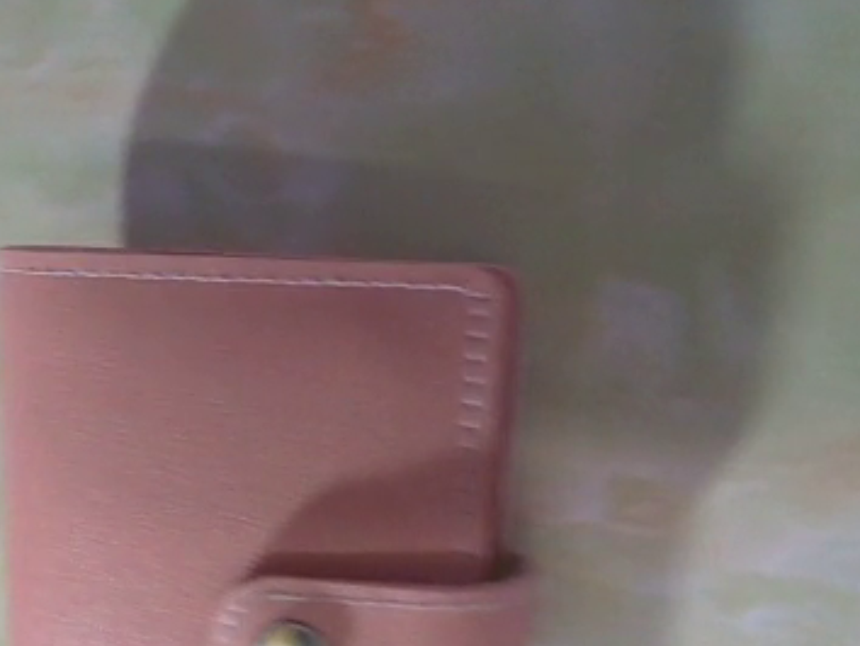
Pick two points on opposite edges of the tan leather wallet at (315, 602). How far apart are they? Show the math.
True size: about 7.6 cm
Opposite edges: (10, 602), (530, 602)
Size in pixels = 530 - 10 = 520 px
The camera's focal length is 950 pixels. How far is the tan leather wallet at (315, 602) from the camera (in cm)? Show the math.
Distance from the camera = focal length * true size / size in pixels = 950 * 7.6 / 520 = 13.9 cm
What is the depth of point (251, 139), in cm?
14.3
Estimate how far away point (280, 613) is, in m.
0.13
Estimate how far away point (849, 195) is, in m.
0.13
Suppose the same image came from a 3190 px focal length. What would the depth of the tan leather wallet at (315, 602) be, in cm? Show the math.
Distance from the camera = focal length * true size / size in pixels = 3190 * 7.6 / 520 = 46.6 cm
